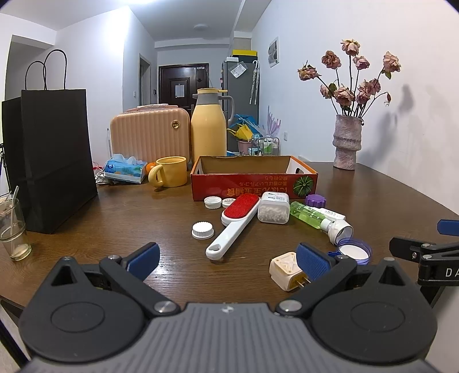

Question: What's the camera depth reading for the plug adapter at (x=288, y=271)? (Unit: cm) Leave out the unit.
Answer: 25.4

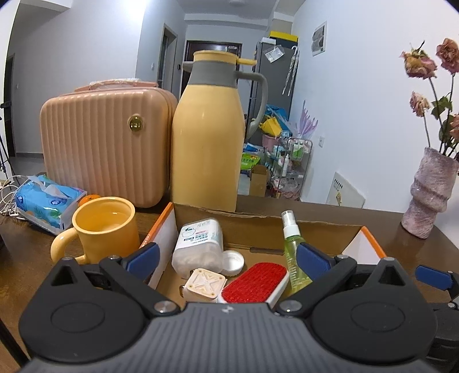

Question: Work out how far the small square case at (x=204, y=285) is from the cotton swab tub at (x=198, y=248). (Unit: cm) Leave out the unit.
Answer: 5.2

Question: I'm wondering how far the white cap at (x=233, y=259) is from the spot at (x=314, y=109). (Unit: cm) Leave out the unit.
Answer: 198.1

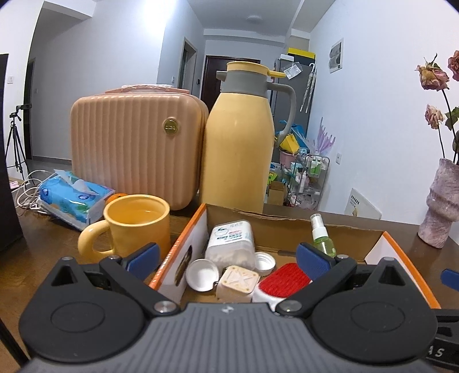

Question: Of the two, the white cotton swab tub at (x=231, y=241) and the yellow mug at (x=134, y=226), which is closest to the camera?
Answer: yellow mug

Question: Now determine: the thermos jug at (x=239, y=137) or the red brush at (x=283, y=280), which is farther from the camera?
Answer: thermos jug

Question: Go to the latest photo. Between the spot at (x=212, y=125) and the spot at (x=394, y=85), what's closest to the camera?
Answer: spot at (x=212, y=125)

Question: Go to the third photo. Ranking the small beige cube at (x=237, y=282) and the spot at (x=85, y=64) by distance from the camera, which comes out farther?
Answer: spot at (x=85, y=64)

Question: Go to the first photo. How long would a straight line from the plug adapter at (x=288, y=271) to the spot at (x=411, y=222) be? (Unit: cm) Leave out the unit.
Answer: 43.1

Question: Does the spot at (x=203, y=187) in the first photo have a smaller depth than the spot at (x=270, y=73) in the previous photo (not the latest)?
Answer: Yes

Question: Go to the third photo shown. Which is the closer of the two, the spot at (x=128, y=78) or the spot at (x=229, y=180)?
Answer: spot at (x=229, y=180)

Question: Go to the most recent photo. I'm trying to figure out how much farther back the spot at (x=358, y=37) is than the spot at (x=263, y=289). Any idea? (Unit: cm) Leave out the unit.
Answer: 98.7

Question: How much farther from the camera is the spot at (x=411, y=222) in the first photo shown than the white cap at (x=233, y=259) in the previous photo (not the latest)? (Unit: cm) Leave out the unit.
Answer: 10.5

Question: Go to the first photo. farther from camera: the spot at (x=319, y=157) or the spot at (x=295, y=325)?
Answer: spot at (x=319, y=157)

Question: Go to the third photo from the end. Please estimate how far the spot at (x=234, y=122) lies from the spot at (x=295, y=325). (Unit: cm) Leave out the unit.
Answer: 321.5

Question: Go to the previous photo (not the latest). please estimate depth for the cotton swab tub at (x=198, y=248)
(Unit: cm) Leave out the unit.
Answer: 26.8

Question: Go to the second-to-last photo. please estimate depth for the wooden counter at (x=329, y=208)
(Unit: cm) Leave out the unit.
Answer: 52.2

